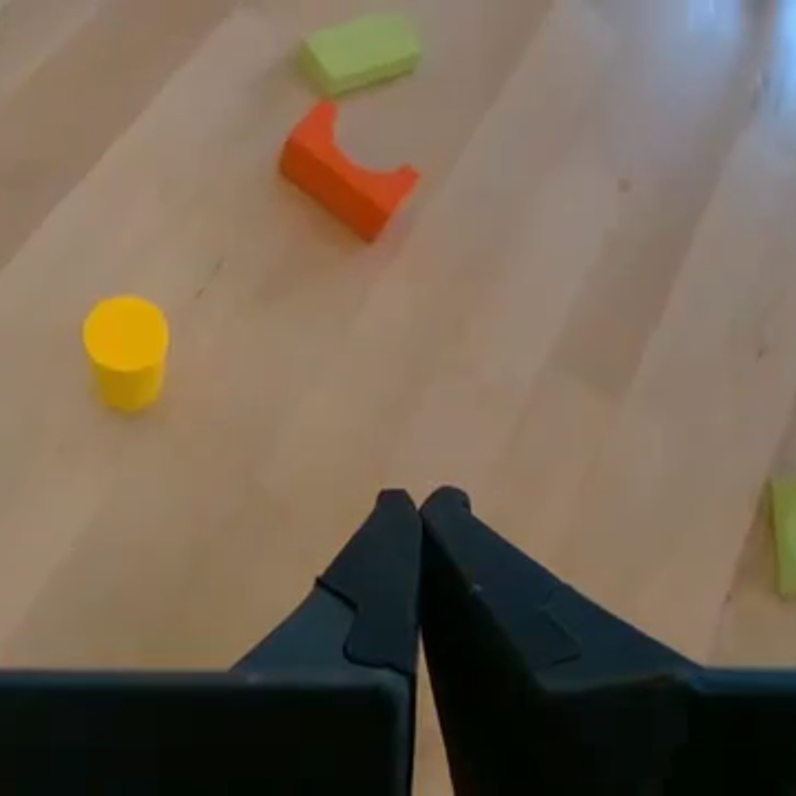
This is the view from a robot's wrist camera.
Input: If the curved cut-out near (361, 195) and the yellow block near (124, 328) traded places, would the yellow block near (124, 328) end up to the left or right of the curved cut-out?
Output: right
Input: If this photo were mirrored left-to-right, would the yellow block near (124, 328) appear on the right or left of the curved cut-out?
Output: right
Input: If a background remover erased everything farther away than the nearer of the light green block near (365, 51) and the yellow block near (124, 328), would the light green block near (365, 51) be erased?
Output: yes
